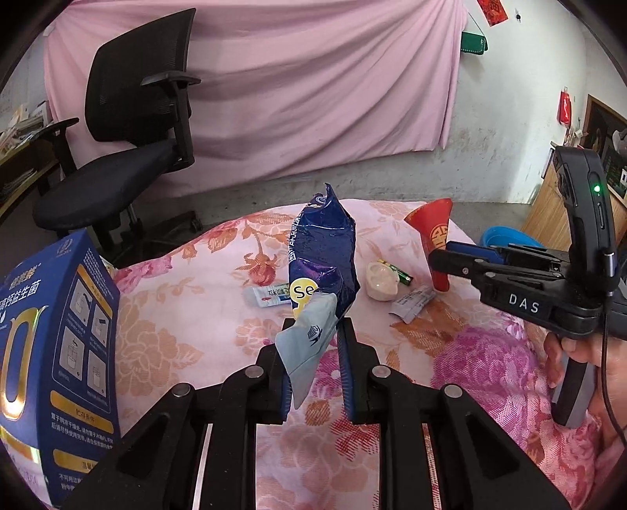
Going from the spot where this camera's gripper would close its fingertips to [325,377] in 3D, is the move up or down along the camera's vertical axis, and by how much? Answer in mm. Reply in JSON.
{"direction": "down", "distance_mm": 32}

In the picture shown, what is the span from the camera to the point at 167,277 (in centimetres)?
19.5

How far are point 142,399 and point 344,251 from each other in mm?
158

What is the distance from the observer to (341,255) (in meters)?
0.131

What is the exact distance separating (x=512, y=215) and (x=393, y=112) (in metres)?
1.548

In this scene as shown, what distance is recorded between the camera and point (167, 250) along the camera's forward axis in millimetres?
737

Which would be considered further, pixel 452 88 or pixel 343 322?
pixel 452 88

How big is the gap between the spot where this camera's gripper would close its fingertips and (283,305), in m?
0.055

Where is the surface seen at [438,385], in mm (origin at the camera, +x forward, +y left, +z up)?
(127, -80, -78)

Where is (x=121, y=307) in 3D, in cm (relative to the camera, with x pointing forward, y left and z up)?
(15.5, 16.6, -3.6)

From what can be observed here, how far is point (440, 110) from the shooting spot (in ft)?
2.935

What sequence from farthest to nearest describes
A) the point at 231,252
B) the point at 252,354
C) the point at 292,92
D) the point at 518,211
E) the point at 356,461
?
the point at 518,211, the point at 292,92, the point at 231,252, the point at 252,354, the point at 356,461

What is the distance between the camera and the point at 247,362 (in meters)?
0.136

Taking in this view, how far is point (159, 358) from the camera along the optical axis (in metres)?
0.127

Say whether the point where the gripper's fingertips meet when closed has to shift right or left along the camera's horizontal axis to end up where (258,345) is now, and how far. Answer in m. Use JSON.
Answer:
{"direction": "left", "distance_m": 0.036}

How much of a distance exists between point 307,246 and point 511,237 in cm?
50.6

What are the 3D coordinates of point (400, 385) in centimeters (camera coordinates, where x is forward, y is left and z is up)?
(6.7, -2.7, -3.9)

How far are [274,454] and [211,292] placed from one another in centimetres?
13.0

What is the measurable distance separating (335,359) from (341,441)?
0.175ft

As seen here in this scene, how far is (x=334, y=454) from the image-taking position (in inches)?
3.74

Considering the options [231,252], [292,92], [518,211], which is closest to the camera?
[231,252]

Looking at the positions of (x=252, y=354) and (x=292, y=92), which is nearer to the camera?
(x=252, y=354)

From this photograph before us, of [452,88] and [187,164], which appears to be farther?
[452,88]

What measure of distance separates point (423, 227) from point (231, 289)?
16.9 centimetres

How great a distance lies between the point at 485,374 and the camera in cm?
13.1

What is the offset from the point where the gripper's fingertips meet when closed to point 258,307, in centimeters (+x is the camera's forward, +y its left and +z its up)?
(4.5, 4.2, 0.3)

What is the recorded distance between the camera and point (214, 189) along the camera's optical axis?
2.983 feet
